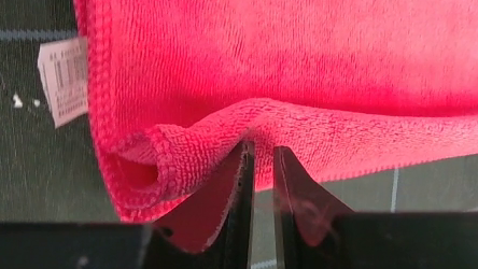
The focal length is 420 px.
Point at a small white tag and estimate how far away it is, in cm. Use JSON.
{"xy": [61, 61], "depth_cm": 12.6}
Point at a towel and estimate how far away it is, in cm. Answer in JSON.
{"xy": [365, 8], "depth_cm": 18.2}
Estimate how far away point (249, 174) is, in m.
0.118
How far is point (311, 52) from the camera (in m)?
0.174
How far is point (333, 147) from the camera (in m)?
0.166
